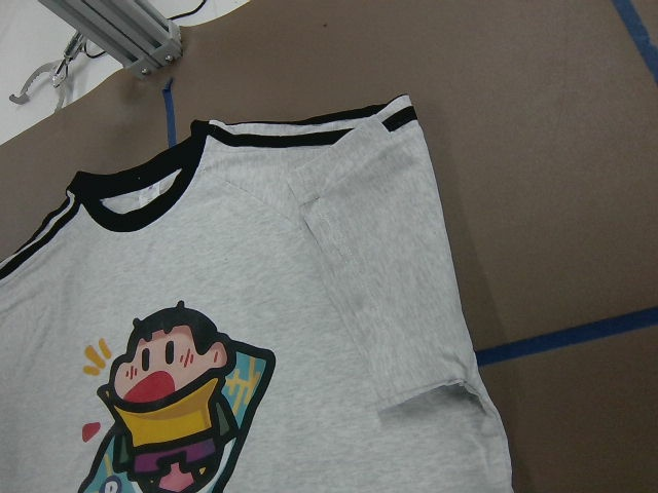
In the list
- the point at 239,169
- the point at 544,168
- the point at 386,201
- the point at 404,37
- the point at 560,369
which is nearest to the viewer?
the point at 560,369

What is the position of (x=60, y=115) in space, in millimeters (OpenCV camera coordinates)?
(-331, -159, 581)

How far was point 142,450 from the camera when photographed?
39.9 cm

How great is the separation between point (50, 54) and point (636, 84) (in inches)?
34.72

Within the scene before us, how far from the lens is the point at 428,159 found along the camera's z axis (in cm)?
35.8

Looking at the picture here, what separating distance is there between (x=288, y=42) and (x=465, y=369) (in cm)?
34.0

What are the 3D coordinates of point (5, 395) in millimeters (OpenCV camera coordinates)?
(-333, 155, 485)

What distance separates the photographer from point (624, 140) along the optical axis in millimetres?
311

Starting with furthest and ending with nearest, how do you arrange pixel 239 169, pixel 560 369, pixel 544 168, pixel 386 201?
pixel 239 169, pixel 386 201, pixel 544 168, pixel 560 369

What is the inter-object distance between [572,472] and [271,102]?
0.372 metres

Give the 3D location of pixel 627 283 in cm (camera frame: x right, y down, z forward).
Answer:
(18.1, 2.4, 28.9)

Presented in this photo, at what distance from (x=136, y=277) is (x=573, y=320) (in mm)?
373

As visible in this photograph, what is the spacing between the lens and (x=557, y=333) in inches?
11.73

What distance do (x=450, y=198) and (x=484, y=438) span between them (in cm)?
16.4

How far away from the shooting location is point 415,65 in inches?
15.47

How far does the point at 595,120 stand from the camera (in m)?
0.322

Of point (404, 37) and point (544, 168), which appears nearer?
point (544, 168)

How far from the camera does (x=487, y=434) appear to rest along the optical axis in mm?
299

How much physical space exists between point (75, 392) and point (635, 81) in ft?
1.727

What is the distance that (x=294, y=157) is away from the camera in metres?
0.416

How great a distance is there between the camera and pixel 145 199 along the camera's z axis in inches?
18.75

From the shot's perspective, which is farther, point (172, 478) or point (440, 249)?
point (172, 478)

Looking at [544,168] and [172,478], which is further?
[172,478]
